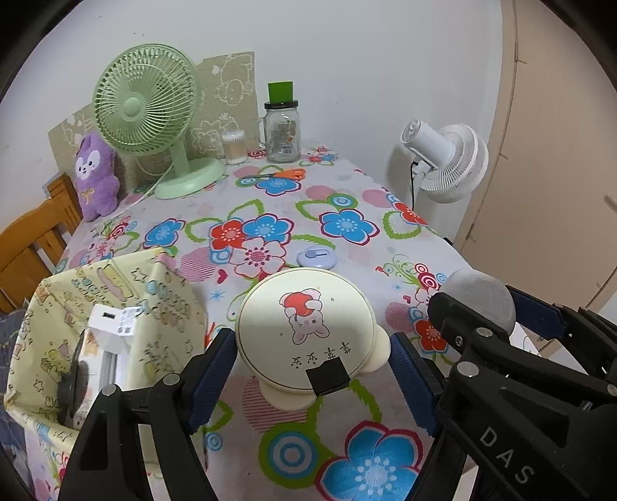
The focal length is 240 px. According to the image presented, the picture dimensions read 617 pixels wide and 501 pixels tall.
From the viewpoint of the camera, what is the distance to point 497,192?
33.82 inches

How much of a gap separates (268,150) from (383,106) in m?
0.43

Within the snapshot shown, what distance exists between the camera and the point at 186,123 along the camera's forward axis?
311 millimetres

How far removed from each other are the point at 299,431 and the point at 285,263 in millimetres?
184

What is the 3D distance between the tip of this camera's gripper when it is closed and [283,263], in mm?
157

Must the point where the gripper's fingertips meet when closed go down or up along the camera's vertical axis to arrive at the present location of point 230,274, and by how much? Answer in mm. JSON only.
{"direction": "up", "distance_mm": 29}

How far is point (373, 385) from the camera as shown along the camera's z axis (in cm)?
18.0

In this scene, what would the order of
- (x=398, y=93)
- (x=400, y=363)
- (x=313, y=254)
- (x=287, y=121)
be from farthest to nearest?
(x=398, y=93), (x=287, y=121), (x=313, y=254), (x=400, y=363)

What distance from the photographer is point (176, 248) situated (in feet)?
1.00

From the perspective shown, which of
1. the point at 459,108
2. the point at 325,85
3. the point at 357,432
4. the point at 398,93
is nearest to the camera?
the point at 357,432

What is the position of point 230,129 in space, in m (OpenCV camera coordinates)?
(-0.210, -0.364, 0.512)

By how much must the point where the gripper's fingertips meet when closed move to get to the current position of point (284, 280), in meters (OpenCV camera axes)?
(-0.015, -0.028, 0.007)

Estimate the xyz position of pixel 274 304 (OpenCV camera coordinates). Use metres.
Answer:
(-0.019, 0.019, 0.126)

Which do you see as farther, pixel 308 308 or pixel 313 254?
pixel 313 254

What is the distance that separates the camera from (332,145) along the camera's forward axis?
654 millimetres

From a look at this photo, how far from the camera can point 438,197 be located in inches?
25.34

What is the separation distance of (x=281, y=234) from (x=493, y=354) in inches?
11.32

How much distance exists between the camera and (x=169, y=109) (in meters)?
0.27

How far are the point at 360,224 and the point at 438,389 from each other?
0.952 feet

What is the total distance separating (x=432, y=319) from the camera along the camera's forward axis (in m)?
0.12

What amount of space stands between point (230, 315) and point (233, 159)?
1.400 feet

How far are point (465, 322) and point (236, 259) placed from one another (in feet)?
0.85

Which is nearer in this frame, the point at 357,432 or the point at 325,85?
the point at 357,432

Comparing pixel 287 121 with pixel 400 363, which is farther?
pixel 287 121

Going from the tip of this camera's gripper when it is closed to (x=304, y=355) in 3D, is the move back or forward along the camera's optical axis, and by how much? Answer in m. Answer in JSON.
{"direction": "back", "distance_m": 0.022}

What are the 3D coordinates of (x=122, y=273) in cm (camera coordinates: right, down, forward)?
(-15.9, 0.3, 15.4)

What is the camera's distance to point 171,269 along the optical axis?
0.16 meters
